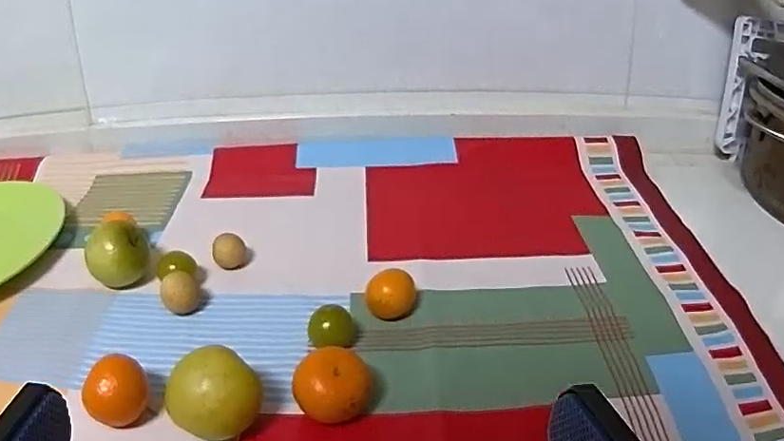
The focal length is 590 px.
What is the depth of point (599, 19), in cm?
52.6
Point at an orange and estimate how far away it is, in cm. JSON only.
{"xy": [329, 384], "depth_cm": 29.0}
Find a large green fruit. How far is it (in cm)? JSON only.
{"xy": [118, 251], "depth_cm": 40.2}
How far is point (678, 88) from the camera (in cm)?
55.0
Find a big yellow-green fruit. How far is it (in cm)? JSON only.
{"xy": [213, 397], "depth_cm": 27.5}
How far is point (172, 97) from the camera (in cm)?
60.5
